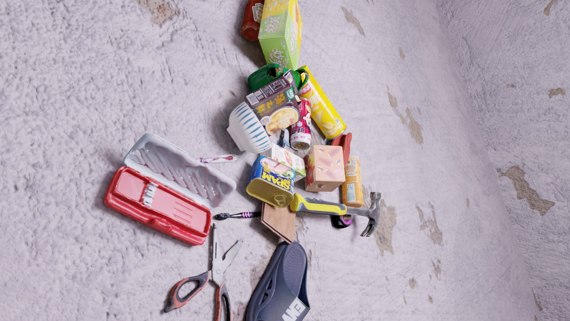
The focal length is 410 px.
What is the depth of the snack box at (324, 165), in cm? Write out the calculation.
Edge pixels: (324, 145), (324, 191)
Real span across the view ≈ 11.7 cm
Span in the image = 191 - 145 = 46 px
Depth = focal length * real span / span in the image = 410 * 11.7 / 46 = 104.3 cm
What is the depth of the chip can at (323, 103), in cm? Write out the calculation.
Edge pixels: (297, 70), (339, 135)
Real span across the view ≈ 21.8 cm
Span in the image = sqrt((339 - 297)^2 + (135 - 70)^2) = 77 px
Depth = focal length * real span / span in the image = 410 * 21.8 / 77 = 116.1 cm
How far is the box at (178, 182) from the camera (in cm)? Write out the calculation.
Edge pixels: (113, 174), (210, 229)
Real span across the view ≈ 19.6 cm
Span in the image = sqrt((210 - 113)^2 + (229 - 174)^2) = 112 px
Depth = focal length * real span / span in the image = 410 * 19.6 / 112 = 71.8 cm
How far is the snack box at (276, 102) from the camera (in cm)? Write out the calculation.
Edge pixels: (245, 102), (292, 74)
Real span across the view ≈ 12.5 cm
Span in the image = sqrt((292 - 245)^2 + (102 - 74)^2) = 55 px
Depth = focal length * real span / span in the image = 410 * 12.5 / 55 = 93.2 cm
